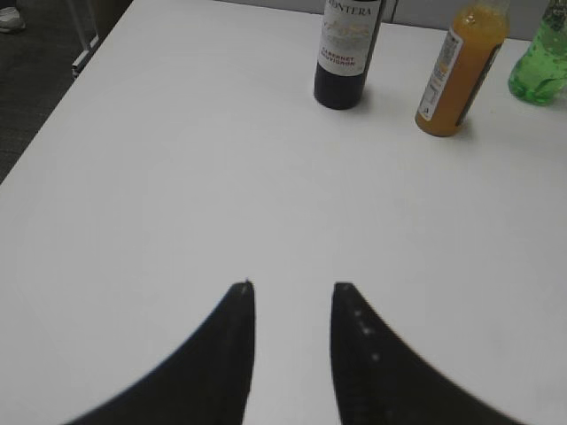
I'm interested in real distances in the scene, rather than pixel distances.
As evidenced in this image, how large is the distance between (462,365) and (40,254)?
37.2 cm

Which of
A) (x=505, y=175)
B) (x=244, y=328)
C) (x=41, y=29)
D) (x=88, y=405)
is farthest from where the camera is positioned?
(x=41, y=29)

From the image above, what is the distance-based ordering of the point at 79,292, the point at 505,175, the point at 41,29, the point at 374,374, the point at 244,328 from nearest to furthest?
the point at 374,374, the point at 244,328, the point at 79,292, the point at 505,175, the point at 41,29

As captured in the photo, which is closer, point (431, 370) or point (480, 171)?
point (431, 370)

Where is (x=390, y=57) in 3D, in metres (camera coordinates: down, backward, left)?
(-0.201, -0.617, -0.147)

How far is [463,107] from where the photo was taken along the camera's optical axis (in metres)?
0.486

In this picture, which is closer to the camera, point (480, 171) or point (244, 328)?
point (244, 328)

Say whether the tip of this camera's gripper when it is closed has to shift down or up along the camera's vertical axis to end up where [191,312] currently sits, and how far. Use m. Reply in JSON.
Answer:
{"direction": "down", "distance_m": 0.062}

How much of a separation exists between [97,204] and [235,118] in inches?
7.35

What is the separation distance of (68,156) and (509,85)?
55.2 centimetres

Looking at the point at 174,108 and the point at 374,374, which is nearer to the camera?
the point at 374,374

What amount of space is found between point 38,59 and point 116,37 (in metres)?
1.556

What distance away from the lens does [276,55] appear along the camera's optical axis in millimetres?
612

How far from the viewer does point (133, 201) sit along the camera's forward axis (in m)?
0.437

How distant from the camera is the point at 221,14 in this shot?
0.678m

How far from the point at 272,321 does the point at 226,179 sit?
0.167 metres

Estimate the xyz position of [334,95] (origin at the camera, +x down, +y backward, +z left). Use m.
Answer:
(-0.127, -0.525, -0.058)

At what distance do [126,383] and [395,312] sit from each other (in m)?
0.221

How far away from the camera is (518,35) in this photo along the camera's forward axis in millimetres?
678

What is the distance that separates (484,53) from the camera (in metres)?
0.432

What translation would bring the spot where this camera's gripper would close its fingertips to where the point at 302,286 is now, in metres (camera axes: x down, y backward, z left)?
(0.044, -0.263, -0.012)

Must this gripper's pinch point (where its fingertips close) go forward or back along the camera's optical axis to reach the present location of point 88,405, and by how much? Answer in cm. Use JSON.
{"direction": "forward", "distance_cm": 19.6}

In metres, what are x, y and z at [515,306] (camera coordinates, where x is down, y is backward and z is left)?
(0.092, -0.379, -0.198)

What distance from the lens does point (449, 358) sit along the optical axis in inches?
13.68

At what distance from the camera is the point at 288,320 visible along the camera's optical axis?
36.3cm

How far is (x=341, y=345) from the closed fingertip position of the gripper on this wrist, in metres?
0.022

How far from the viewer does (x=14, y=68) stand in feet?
6.056
